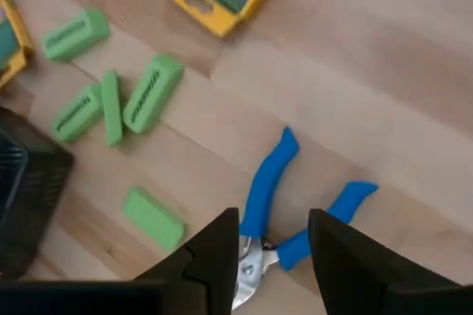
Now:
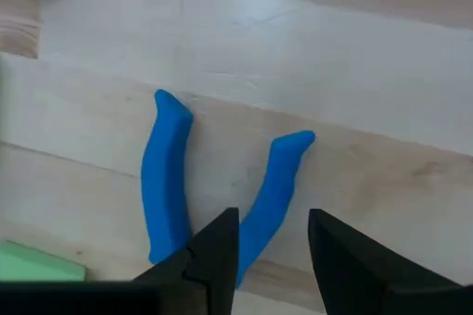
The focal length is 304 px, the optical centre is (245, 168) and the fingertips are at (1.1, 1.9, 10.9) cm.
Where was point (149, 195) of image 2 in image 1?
[254, 189]
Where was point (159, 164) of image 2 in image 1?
[269, 171]
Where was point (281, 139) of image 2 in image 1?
[354, 183]
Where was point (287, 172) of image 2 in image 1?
[353, 205]
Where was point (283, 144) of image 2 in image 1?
[354, 186]
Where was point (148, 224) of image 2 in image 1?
[250, 207]
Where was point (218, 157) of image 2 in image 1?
[307, 180]
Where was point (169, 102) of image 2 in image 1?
[290, 136]
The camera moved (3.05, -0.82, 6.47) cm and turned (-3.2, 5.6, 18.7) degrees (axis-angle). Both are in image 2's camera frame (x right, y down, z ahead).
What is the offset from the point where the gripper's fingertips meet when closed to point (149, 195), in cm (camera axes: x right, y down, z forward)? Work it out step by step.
Same point in image 1: (254, 189)
Lens distortion: small
With the camera's turn undone = (254, 189) rotated by (3.2, -5.6, -18.7) degrees = (228, 173)
Shift in x = 228 - 149 = 79 px
Pixels from centre = 228 - 245 = -17 px
Depth = (focal length × move right - pixels from centre × move ahead) / shift = (304 × 3.05 - (-17) × 6.47) / 79 = (927.2 - (-109.99)) / 79 = 1037.19 / 79 = 13.1 cm
Right of the camera = (x - centre x) × depth / focal length = (149 - 245) × 13.1 / 304 = -4.1 cm
Down from the camera = (y - centre y) × depth / focal length = (195 - 168) × 13.1 / 304 = 1.2 cm
Offset = (right, down, depth) - fingertips = (-4.1, 1.2, 13.1) - (1.1, 1.9, 10.9) = (-5.2, -0.7, 2.2) cm
If I closed now, would that point be between the fingertips? no
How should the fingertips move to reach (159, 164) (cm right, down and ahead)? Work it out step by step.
Same point in image 1: (269, 171)
Lens distortion: small
With the camera's turn undone = (269, 171) rotated by (3.2, -5.6, -18.7) degrees = (237, 151)
Shift in x = 237 - 159 = 78 px
Pixels from centre = 237 - 245 = -8 px
Depth = (focal length × move right - pixels from centre × move ahead) / shift = (304 × 3.05 - (-8) × 6.47) / 78 = (927.2 - (-51.76)) / 78 = 978.96 / 78 = 12.6 cm
Right of the camera = (x - centre x) × depth / focal length = (159 - 245) × 12.6 / 304 = -3.6 cm
Down from the camera = (y - centre y) × depth / focal length = (164 - 168) × 12.6 / 304 = -0.2 cm
Offset = (right, down, depth) - fingertips = (-3.6, -0.2, 12.6) - (1.1, 1.9, 10.9) = (-4.7, -2.1, 1.7) cm
If I closed now, would that point be between the fingertips? no
